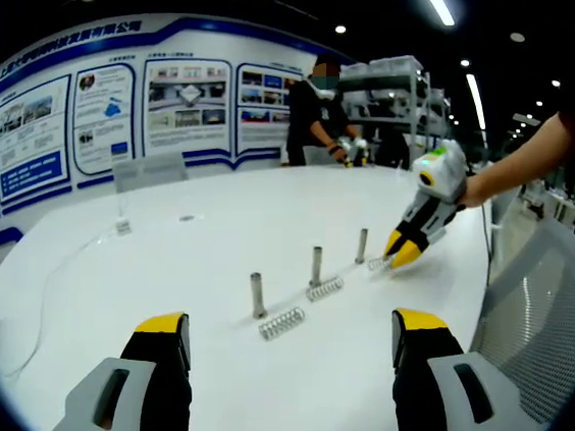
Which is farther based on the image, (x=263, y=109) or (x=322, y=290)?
(x=263, y=109)

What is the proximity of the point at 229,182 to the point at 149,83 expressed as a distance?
1.674 metres

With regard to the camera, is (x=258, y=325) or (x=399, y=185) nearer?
(x=258, y=325)

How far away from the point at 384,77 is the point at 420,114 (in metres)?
0.706

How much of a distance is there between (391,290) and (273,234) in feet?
0.837

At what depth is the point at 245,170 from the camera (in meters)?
2.464

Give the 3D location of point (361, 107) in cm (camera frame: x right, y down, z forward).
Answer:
(86.8, -126.8, 221.1)

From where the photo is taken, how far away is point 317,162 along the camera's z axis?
1.555 meters

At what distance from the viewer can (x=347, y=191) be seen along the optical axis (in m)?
0.795

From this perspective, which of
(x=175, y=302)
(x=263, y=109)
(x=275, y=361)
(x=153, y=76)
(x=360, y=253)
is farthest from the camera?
(x=263, y=109)

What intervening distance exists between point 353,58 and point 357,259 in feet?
12.834

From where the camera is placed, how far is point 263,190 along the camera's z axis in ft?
2.620

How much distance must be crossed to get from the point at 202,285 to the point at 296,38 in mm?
3181

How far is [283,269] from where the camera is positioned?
32.4 cm

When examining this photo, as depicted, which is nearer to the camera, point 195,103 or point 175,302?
point 175,302

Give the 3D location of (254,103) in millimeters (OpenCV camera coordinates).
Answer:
(-383, -1294, 2241)

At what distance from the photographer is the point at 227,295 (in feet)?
0.858

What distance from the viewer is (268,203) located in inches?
25.12

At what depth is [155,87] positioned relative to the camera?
5.058 feet

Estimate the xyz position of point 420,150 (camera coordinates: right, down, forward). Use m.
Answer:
(1.650, -0.806, 2.230)

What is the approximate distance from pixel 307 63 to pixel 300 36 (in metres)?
0.454

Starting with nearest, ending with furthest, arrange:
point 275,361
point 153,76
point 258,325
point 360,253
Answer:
point 275,361
point 258,325
point 360,253
point 153,76

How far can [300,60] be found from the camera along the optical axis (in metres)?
2.376
